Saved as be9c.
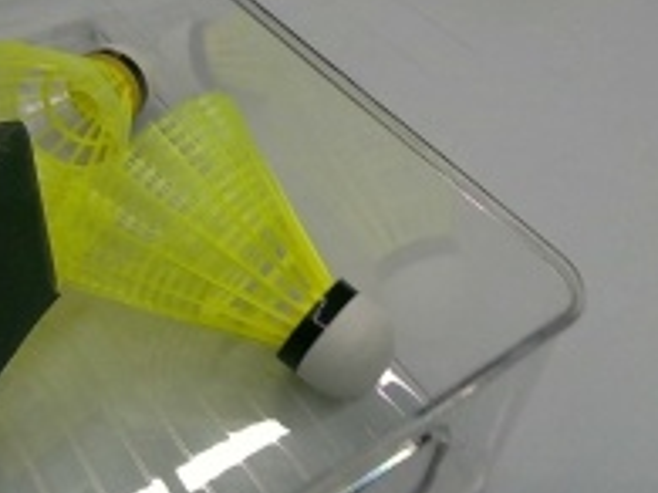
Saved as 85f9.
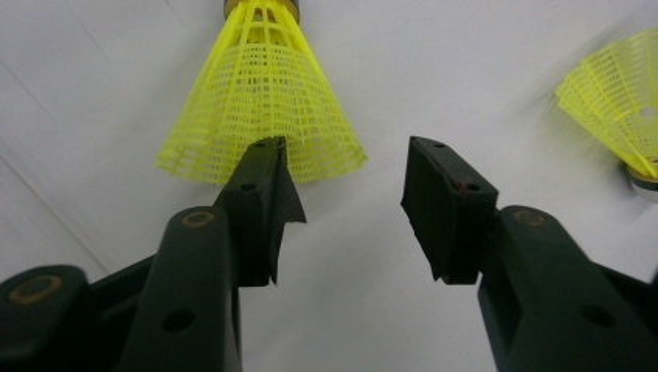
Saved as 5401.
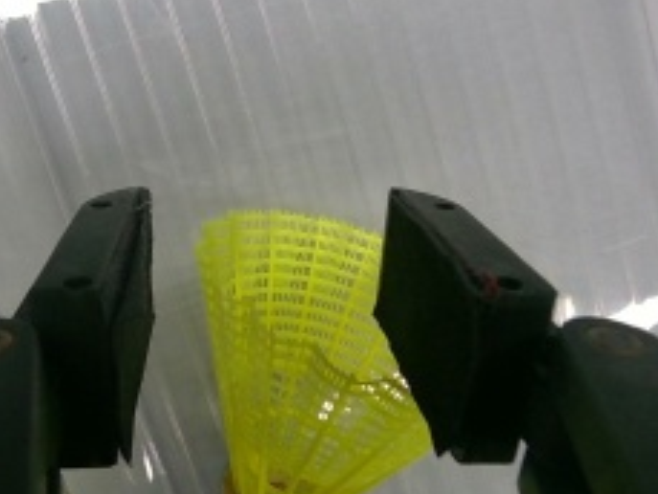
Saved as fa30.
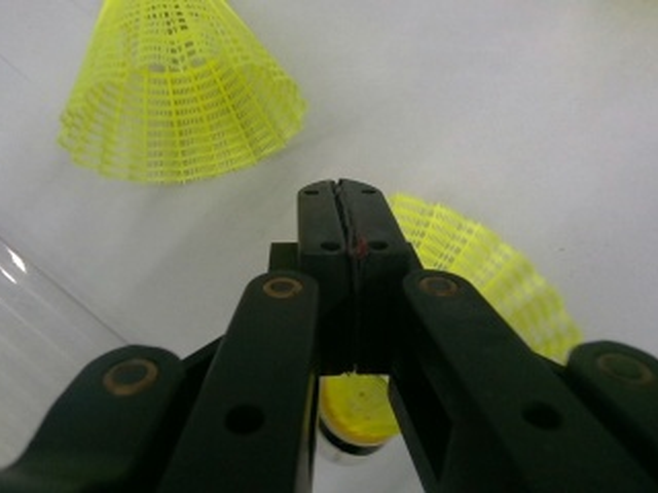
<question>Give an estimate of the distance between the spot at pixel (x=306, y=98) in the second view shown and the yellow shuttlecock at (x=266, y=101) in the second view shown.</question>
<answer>Just about 0.012 metres.</answer>
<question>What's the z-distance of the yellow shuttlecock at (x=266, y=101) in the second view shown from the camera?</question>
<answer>Depth: 0.088 metres.</answer>
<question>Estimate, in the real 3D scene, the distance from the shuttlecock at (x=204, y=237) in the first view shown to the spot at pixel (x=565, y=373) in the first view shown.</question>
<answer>roughly 0.110 metres</answer>
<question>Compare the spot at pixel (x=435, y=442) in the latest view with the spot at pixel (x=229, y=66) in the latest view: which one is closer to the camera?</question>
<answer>Pretty sure it's the spot at pixel (x=435, y=442) in the latest view.</answer>
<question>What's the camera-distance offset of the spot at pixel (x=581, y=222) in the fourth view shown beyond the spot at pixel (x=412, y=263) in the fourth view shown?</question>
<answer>It's 0.065 metres farther away.</answer>
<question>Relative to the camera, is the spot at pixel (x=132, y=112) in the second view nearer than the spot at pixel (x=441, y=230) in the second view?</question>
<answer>No.</answer>
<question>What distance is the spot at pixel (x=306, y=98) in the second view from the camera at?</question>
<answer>Roughly 0.094 metres.</answer>
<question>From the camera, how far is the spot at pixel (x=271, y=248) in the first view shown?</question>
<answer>0.186 metres from the camera.</answer>
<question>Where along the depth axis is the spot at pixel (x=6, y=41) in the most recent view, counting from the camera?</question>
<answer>0.148 metres, roughly.</answer>
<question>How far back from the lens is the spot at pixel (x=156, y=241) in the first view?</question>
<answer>0.185 metres, roughly.</answer>
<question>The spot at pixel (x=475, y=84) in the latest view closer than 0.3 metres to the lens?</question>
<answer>Yes.</answer>
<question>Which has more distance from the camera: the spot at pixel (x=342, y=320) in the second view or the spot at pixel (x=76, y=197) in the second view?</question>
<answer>The farther one is the spot at pixel (x=342, y=320) in the second view.</answer>
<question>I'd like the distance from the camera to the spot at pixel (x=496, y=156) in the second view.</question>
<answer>About 0.161 metres.</answer>
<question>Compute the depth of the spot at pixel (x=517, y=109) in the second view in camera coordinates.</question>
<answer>Looks like 0.161 metres.</answer>
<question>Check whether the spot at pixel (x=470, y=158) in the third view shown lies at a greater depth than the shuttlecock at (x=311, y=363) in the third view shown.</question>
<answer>Yes.</answer>
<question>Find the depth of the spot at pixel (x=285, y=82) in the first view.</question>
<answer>Roughly 0.190 metres.</answer>
